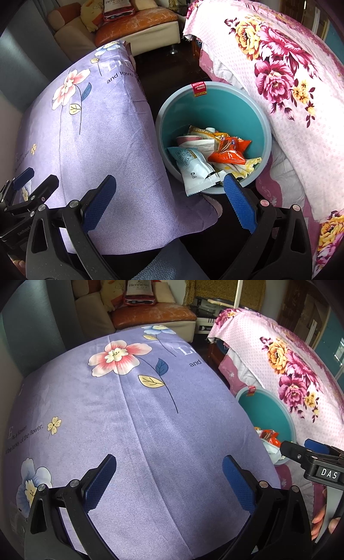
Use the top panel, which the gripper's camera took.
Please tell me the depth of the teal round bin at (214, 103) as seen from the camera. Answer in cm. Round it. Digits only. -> 32
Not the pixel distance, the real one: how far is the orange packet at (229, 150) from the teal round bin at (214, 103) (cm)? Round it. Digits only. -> 13
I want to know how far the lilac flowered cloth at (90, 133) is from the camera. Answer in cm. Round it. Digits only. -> 21
